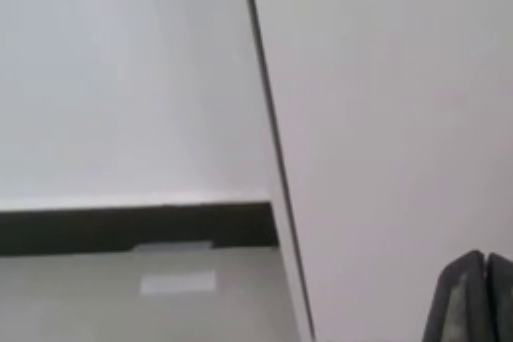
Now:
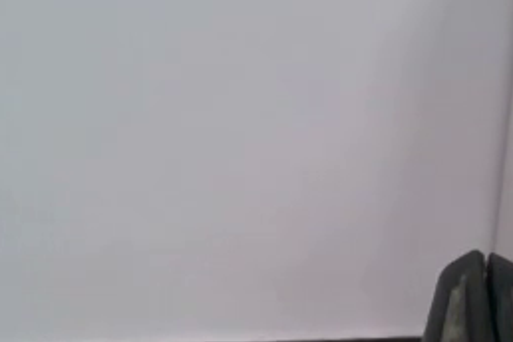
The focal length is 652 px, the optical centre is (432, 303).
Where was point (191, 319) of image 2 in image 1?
out of view
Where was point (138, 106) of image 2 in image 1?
out of view
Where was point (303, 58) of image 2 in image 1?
out of view
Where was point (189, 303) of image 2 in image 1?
out of view
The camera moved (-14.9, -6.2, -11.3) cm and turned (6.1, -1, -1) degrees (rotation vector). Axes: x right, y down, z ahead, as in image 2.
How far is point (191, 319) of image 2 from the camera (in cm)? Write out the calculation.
Same point in image 1: out of view, so can't triangulate
Estimated depth ≈ 61.1 cm
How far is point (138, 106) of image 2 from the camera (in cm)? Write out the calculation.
Same point in image 1: out of view, so can't triangulate
Estimated depth ≈ 45.6 cm
